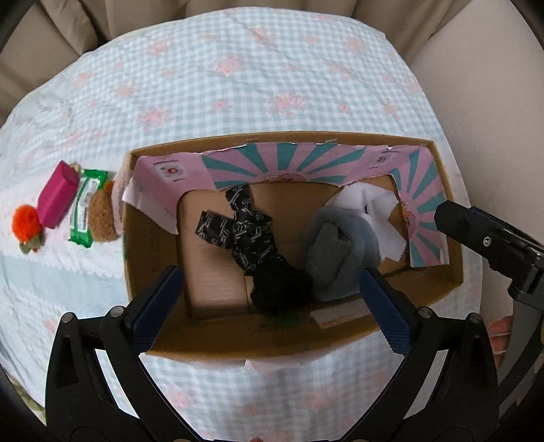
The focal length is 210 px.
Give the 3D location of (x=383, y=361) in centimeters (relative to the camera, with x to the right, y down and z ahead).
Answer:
(15.3, 20.6, 20.4)

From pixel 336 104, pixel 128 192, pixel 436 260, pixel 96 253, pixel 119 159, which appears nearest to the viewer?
pixel 128 192

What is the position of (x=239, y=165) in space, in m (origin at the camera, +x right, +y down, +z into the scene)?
(-0.031, -0.042, 0.188)

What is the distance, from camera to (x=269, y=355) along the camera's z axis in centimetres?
11.9

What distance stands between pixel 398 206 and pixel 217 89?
0.30m

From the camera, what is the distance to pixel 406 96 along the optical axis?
11.74 inches

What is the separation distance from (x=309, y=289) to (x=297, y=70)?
0.32 m

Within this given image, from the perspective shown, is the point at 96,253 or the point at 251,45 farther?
the point at 251,45

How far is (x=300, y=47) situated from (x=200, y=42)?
17.6 centimetres

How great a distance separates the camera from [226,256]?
22.0cm

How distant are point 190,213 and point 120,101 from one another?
0.850 feet

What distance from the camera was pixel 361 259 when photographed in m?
0.17

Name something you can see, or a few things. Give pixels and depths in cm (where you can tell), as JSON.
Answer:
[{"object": "white zigzag-edged cloth", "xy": [374, 211], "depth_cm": 23.1}, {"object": "orange pom-pom toy", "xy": [26, 223]}, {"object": "magenta block", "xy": [57, 193]}, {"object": "black patterned cloth", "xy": [245, 231], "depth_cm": 21.5}, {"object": "green packet", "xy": [86, 207]}, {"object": "grey fuzzy sock", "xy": [340, 251], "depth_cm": 17.6}]

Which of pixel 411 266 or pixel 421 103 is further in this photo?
pixel 421 103

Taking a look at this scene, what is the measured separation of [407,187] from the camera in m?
0.22

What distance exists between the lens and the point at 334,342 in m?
0.12

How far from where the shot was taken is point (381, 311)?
0.268 ft

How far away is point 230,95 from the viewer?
0.26m
